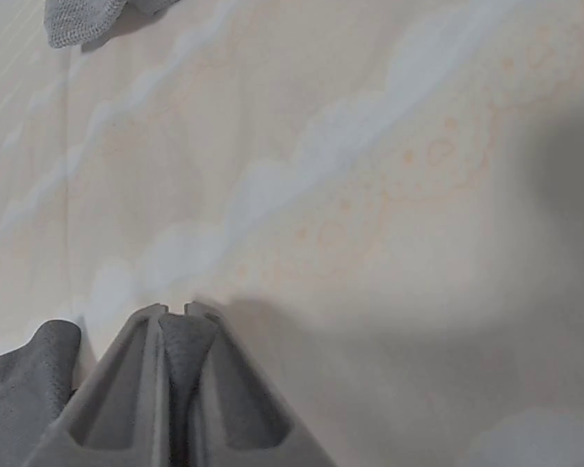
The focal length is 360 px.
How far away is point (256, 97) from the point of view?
0.343 ft

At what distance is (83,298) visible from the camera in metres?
0.116

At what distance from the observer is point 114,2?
12.3cm

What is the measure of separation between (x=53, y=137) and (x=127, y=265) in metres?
0.107

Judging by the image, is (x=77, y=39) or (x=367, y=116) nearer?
(x=367, y=116)

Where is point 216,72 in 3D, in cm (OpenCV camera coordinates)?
(-2.4, -5.5, 11.4)

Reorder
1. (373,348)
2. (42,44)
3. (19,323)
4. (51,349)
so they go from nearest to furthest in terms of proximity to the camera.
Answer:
1. (373,348)
2. (51,349)
3. (19,323)
4. (42,44)

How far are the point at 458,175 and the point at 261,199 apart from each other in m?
0.048

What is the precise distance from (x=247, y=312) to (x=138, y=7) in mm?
146

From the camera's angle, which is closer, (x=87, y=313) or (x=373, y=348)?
(x=373, y=348)

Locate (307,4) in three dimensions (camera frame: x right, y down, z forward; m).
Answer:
(0.009, -0.072, 0.103)

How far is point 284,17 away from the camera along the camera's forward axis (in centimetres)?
10.6

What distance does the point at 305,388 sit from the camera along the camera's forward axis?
3.21 inches

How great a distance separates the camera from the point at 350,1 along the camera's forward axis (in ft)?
0.315

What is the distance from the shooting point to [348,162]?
8.8 cm

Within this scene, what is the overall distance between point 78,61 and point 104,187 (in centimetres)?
10.7

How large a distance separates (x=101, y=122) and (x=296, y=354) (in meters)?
0.126

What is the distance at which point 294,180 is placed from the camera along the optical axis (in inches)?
3.68

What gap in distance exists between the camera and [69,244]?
0.128m

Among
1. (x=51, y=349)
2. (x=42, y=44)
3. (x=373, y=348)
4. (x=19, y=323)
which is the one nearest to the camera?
(x=373, y=348)

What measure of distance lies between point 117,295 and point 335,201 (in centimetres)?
7.4

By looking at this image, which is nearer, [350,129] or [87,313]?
[350,129]

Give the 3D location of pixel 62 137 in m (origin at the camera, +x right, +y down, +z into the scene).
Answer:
(-0.116, -0.045, 0.154)
